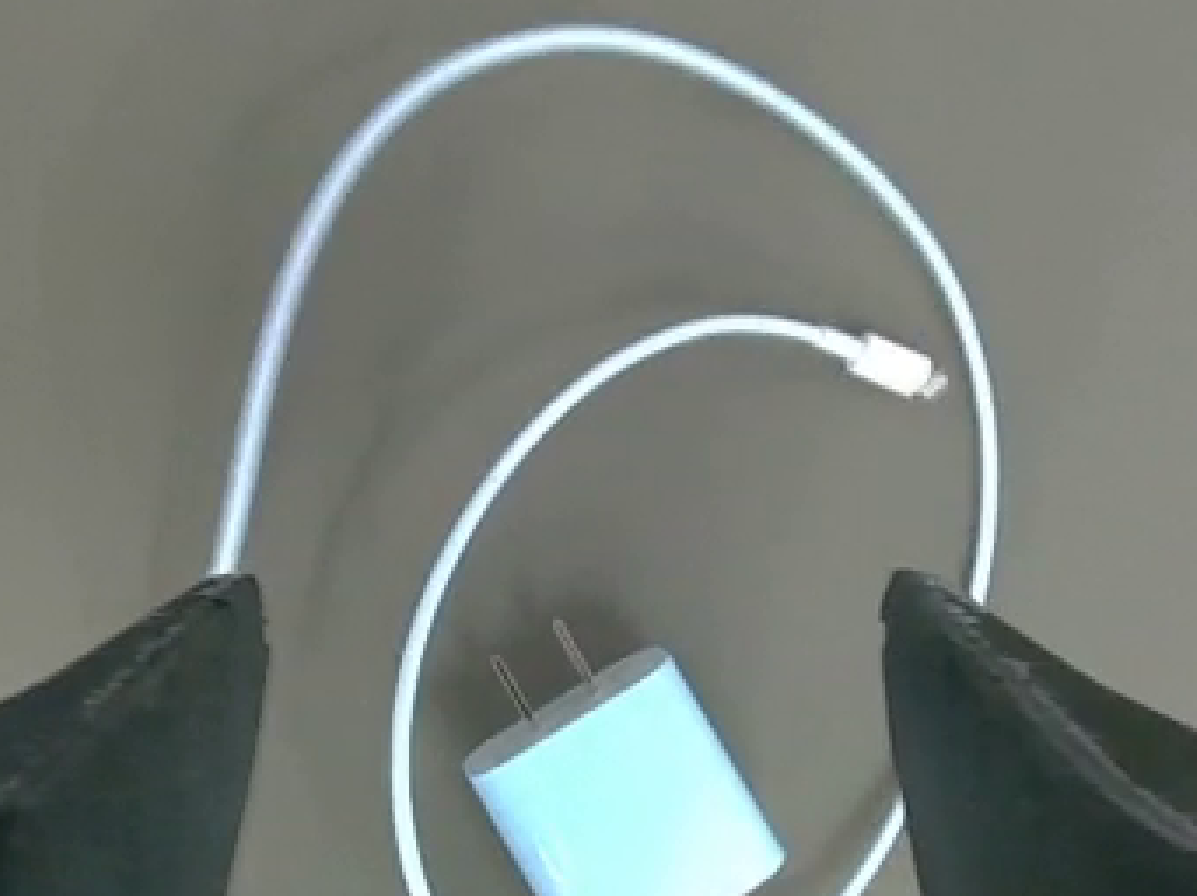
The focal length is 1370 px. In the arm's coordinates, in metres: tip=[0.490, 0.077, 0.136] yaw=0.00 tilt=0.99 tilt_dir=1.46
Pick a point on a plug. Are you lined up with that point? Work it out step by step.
Plug: pixel (631, 824)
Spot straight below the gripper: (483, 597)
Gap right in the image ≈ 0.024 m
Gap up in the image ≈ -0.039 m
Image right, in the arm's axes = (cos(yaw), sin(yaw)) = (cos(0.00), sin(0.00)) = (1.000, 0.000)
Image up, in the arm's axes = (-sin(yaw), cos(yaw)) = (0.000, 1.000)
Move = gap right × image right + gap up × image up = 0.024 × (1.000, 0.000) + (-0.039) × (0.000, 1.000) = (0.024, -0.039) m
New position = tip + move = (0.490, 0.077) + (0.024, -0.039) = (0.514, 0.038) m
Distance to move = √(0.024² + (-0.039)²) = 0.046 m
Lined up (within 0.02 m)? 0.046 ≥ 0.02, so no
